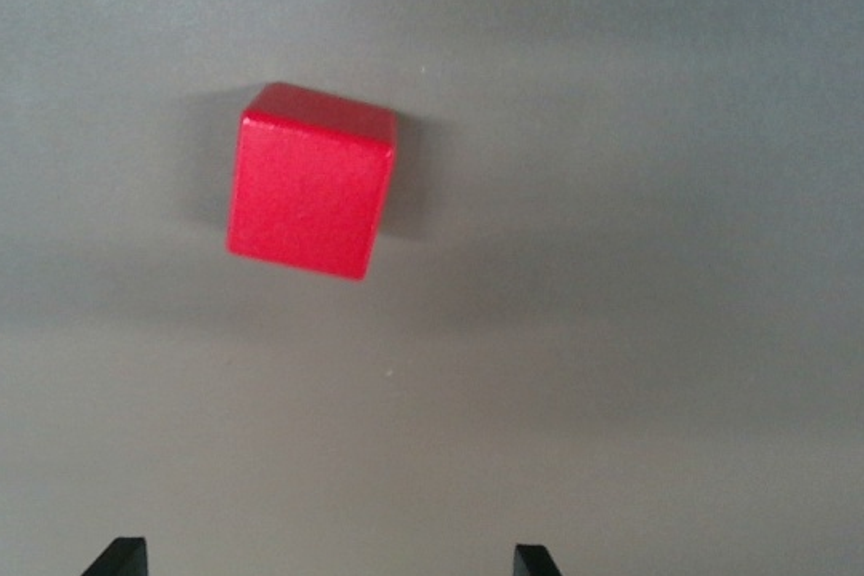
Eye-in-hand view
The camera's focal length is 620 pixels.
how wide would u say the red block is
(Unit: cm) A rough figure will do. Somewhere near 5 centimeters.
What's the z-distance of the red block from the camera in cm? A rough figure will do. Somewhere near 20 centimeters.
